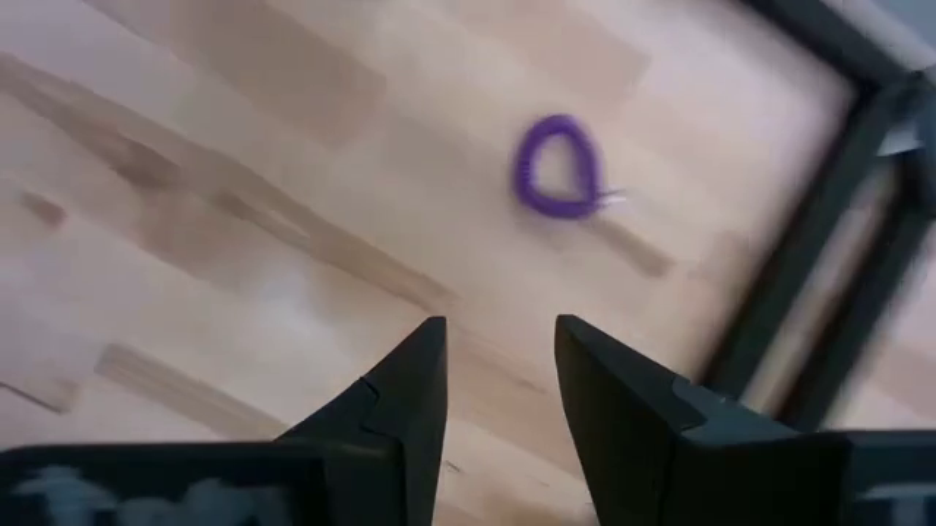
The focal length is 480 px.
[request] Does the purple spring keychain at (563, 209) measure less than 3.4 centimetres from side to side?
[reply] No
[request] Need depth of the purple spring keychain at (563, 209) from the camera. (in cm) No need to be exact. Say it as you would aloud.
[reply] Twenty-five centimetres
